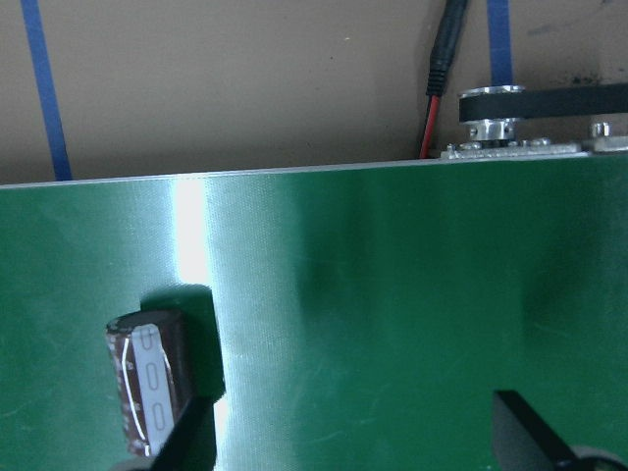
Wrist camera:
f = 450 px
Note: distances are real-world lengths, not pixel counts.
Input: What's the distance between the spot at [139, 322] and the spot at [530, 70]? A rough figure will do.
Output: 0.21 m
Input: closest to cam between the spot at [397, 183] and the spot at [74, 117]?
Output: the spot at [397, 183]
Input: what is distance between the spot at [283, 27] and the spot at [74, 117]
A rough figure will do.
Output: 0.13 m
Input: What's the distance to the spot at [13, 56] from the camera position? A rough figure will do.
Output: 0.25 m
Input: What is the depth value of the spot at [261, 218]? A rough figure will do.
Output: 0.18 m
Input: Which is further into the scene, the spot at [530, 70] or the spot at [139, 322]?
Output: the spot at [530, 70]
